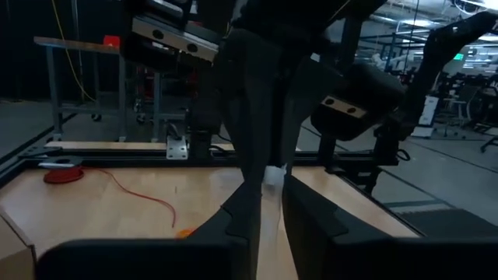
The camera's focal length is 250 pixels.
Query: How much left-right adjustment before the fingers are lined up with the cardboard box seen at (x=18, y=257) in mm? Roughly is fine.
Result: 247 mm to the left
Query: What forward advance puts the fingertips level with the cardboard box in mm? Roughly is fine.
Result: ~102 mm
Query: Teleop check: in the wrist view, should I jog up or down to line up with the cardboard box, and how far in mm? Roughly is fine.
Result: 141 mm down
